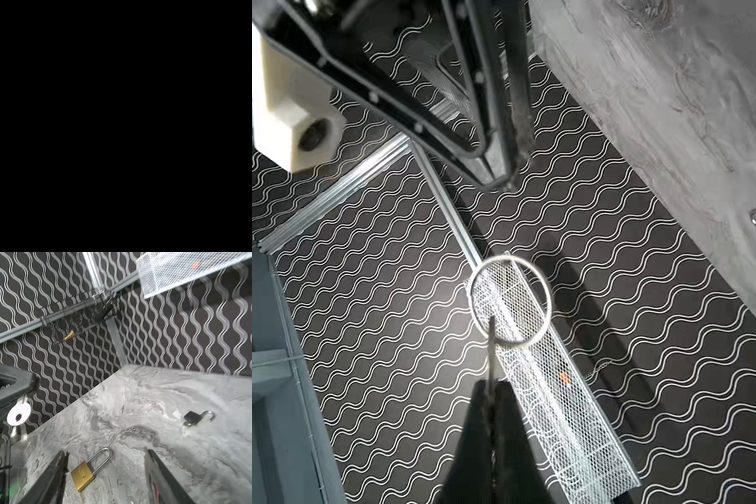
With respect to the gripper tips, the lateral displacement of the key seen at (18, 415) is 7.1 cm left.
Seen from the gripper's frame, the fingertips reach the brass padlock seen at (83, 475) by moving 5.1 cm left, 27.8 cm down and 15.5 cm forward.
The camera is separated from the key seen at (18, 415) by 12.2 cm.
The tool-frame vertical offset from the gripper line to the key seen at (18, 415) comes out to 0.5 cm up.
